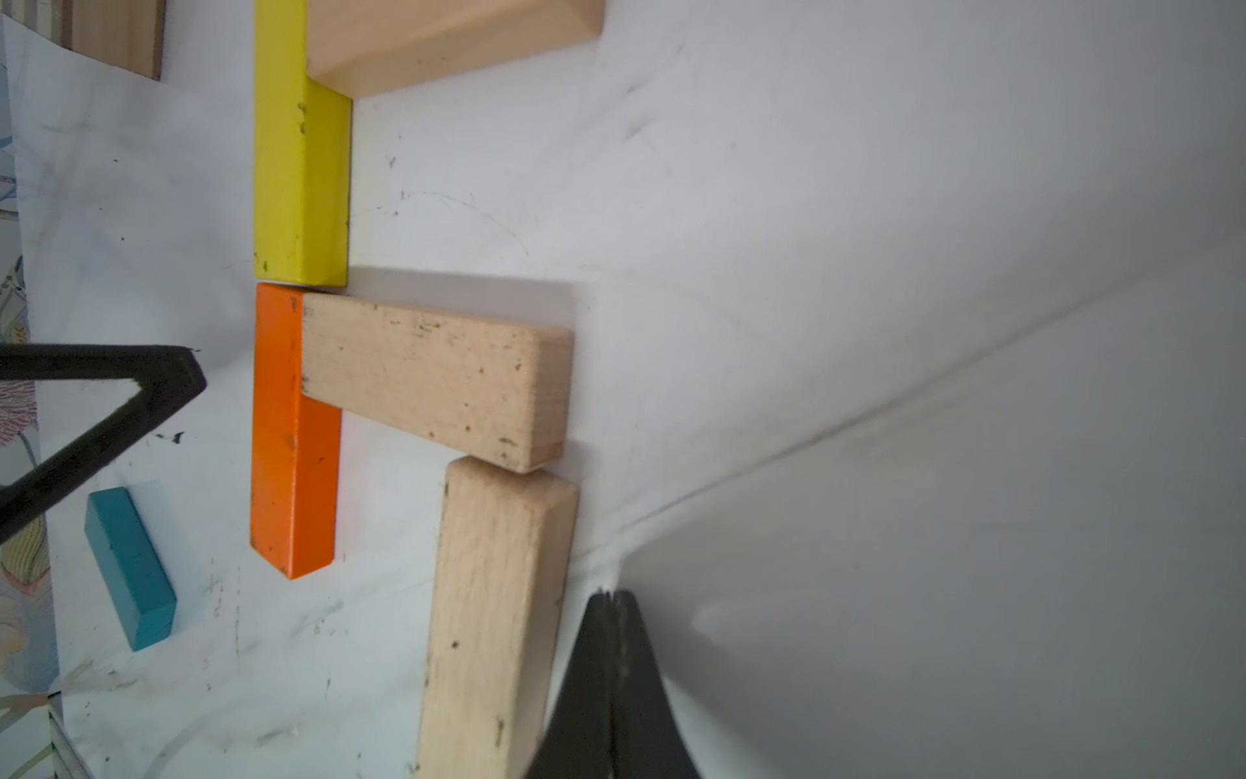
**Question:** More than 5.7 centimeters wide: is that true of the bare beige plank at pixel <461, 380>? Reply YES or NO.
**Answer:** NO

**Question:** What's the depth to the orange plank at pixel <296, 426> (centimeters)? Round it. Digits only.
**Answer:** 13

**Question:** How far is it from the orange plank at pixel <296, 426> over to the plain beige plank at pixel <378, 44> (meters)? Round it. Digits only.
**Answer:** 0.10

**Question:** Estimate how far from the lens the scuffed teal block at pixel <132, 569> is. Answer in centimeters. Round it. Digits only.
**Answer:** 23

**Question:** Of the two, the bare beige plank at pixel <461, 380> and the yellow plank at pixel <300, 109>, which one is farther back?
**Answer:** yellow plank

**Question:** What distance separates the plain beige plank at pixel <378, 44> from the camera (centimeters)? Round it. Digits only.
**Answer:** 10

